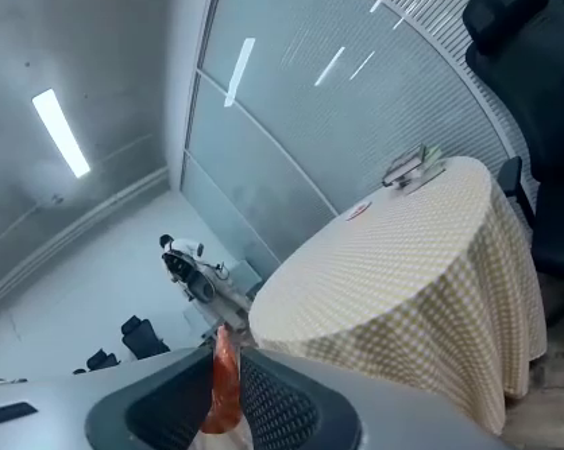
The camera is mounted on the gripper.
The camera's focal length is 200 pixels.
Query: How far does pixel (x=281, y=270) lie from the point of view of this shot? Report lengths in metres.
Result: Approximately 1.092 m
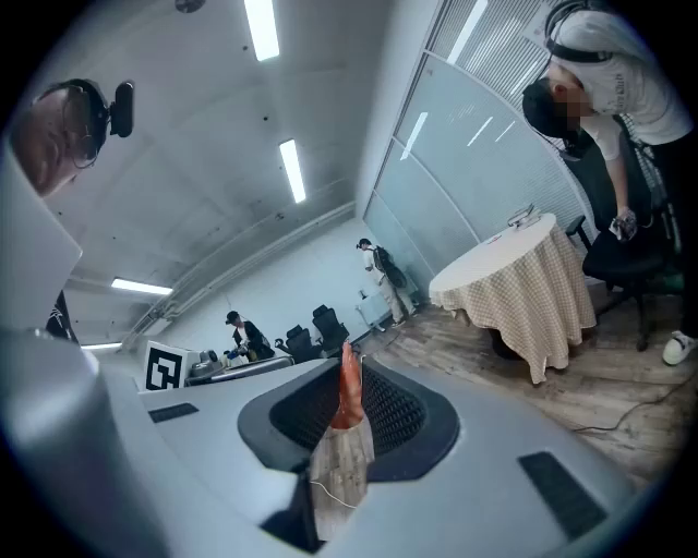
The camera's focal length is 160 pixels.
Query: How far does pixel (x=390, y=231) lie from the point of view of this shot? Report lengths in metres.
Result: Approximately 3.036 m
